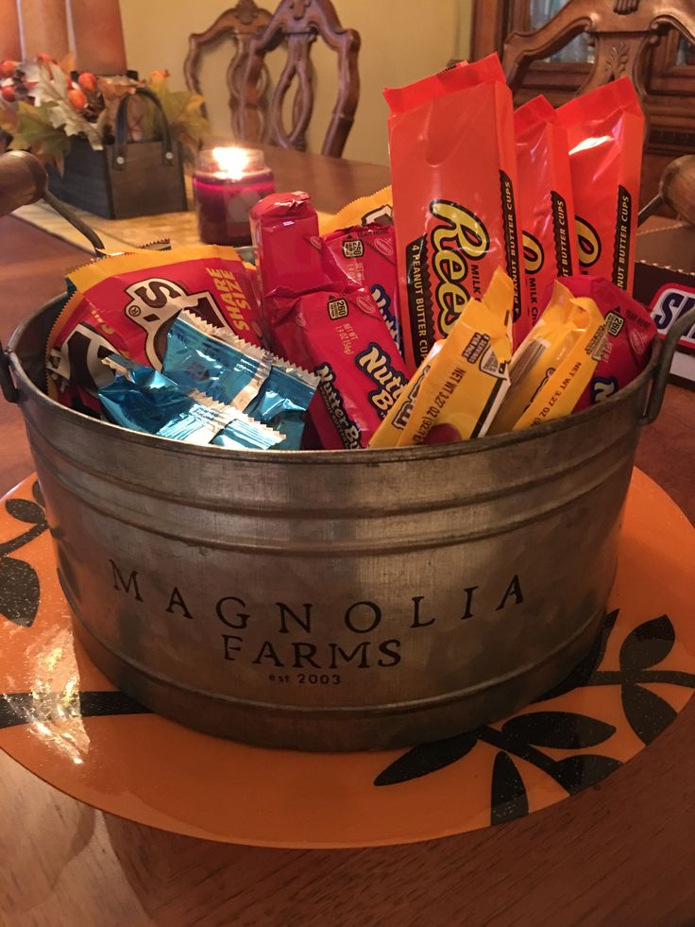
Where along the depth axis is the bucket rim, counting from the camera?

54.1 cm

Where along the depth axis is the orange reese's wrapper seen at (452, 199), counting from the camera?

67.6 cm

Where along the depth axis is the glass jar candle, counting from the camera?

119.8 cm

